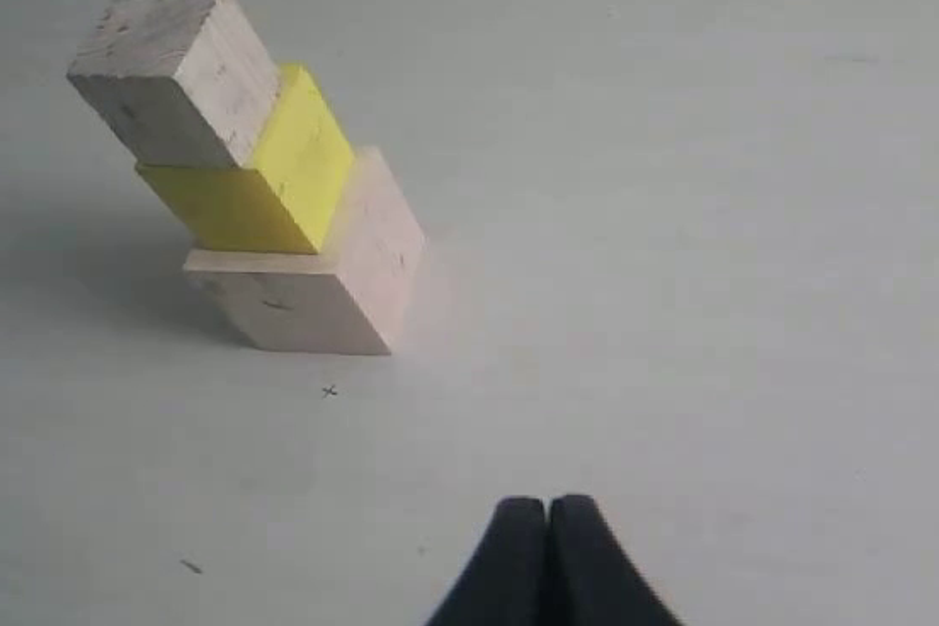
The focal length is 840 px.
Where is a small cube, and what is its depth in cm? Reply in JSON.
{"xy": [337, 300], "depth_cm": 40.2}
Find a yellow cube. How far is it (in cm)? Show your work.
Pixel: (276, 204)
Edges: (193, 232), (340, 131)
Size in pixels = sqrt((340 - 193)^2 + (232 - 131)^2) = 178 px
Real size ≈ 8.2 cm
Depth = focal length * real size / size in pixels = 840 * 8.2 / 178 = 38.7 cm
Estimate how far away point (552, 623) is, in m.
0.102
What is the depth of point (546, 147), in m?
0.502
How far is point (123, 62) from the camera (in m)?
0.309
